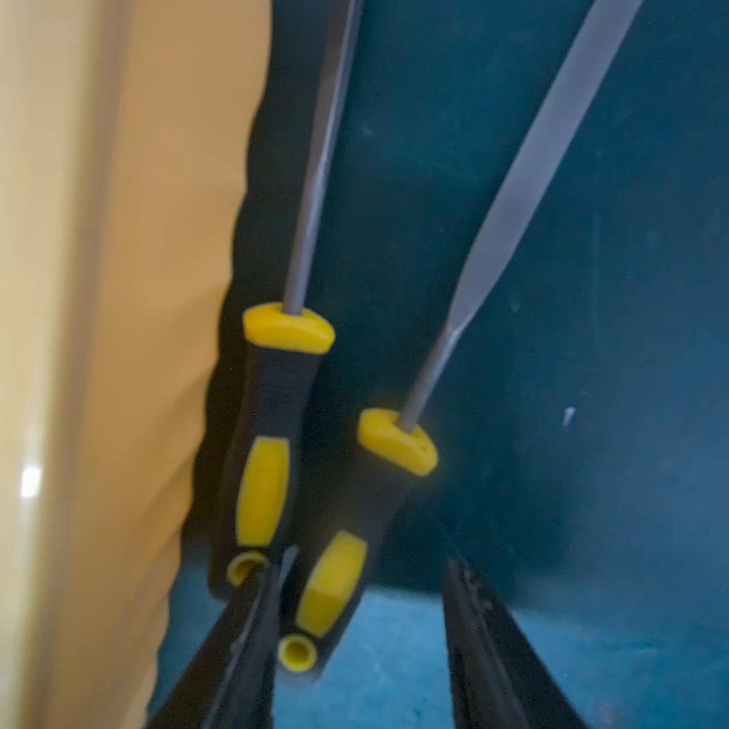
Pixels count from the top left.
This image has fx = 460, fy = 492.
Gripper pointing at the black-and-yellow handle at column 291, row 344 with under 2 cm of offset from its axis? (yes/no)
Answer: No
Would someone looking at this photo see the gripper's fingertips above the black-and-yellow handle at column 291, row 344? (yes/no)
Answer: No
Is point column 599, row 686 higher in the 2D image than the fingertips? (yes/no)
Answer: No
